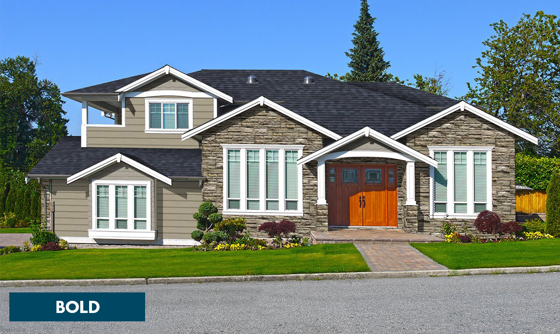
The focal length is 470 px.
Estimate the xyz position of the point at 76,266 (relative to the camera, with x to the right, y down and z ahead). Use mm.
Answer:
(-5799, 2817, 13516)

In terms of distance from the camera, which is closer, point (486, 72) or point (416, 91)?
point (416, 91)

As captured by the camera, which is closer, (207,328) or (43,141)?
(207,328)

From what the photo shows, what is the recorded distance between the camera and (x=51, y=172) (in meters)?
18.7

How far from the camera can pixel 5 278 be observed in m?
12.1

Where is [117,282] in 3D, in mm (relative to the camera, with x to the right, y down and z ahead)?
(-3894, 2779, 11398)

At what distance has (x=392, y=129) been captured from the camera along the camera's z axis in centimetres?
1950

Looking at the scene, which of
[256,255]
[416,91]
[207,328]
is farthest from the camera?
[416,91]

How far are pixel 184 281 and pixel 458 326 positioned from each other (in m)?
6.43

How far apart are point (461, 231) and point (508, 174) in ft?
9.58

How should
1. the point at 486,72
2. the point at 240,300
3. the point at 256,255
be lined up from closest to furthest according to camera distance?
the point at 240,300 < the point at 256,255 < the point at 486,72

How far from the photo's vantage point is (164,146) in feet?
67.1

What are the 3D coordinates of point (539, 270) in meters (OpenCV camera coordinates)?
(6.55, 2.62, 11.99)

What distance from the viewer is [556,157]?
120ft

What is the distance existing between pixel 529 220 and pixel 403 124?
6.82 metres

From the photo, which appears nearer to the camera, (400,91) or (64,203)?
(64,203)

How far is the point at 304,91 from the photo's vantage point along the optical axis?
22547 millimetres

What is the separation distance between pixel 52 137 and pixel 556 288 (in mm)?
50840

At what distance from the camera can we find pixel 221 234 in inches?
646

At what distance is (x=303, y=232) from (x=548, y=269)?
874 centimetres

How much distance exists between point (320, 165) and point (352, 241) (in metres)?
3.30

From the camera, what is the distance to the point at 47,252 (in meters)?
16.4

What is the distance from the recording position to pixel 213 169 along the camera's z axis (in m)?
18.7
